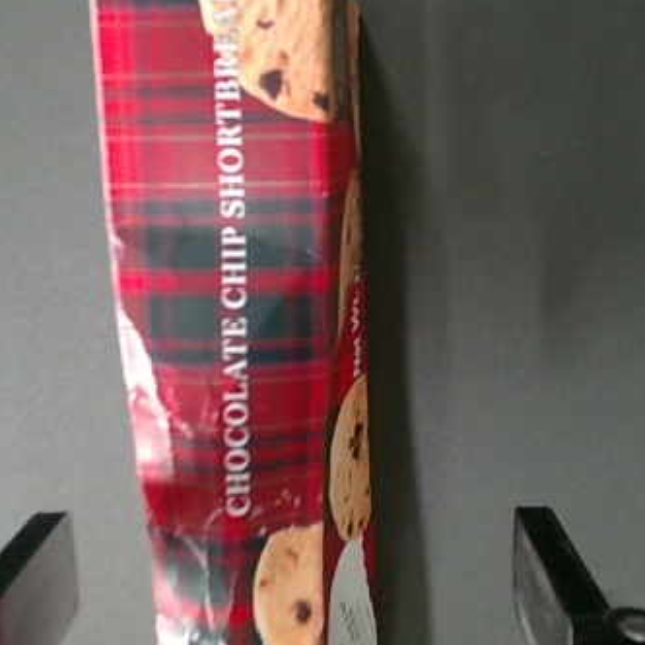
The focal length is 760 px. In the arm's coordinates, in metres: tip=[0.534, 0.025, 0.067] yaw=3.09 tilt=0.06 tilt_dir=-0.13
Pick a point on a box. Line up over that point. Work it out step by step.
Box: pixel (228, 28)
Spot straight below the gripper: (288, 511)
Offset right in the picture ≈ -0.004 m
Offset up in the picture ≈ 0.098 m
Picture right, in the arm's axes = (cos(yaw), sin(yaw)) = (cos(3.09), sin(3.09)) = (-0.999, 0.052)
Picture up, in the arm's axes = (-sin(yaw), cos(yaw)) = (-0.052, -0.999)
Move = offset right · picture right + offset up · picture up = -0.004 · (-0.999, 0.052) + 0.098 · (-0.052, -0.999) = (-0.001, -0.098) m
Goal = tip + move = (0.534, 0.025) + (-0.001, -0.098) = (0.533, -0.073) m
Length of the move = √((-0.001)² + (-0.098)²) = 0.098 m
Lined up before the move (within 0.02 m)? 0.098 ≥ 0.02, so no
